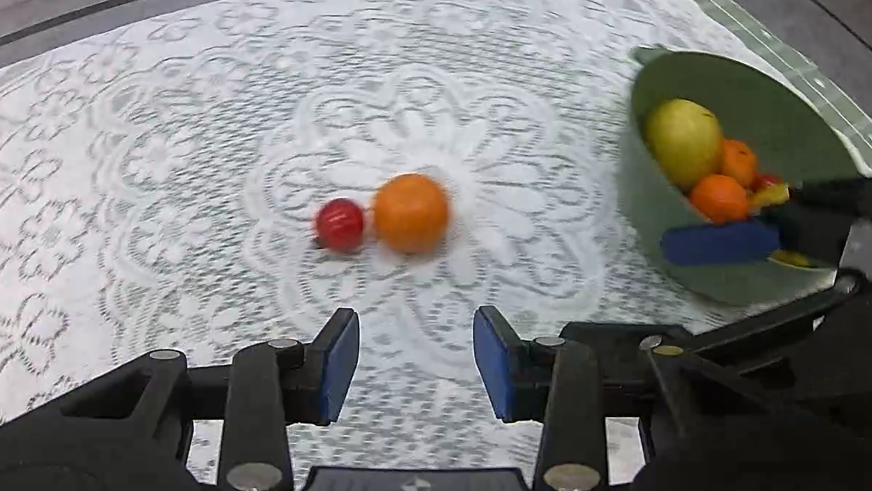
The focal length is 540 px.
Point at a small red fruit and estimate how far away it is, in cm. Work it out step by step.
Pixel: (340, 223)
Edges: (339, 198), (339, 253)
Span in pixels = 253 - 198 = 55 px
Real span ≈ 3.3 cm
Distance = focal length · real span / span in pixels = 540 · 3.3 / 55 = 32.4 cm
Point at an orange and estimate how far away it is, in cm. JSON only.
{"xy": [411, 212], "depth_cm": 30.9}
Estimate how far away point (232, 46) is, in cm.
46.0
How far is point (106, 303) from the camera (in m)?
0.288
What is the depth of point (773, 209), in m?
0.185
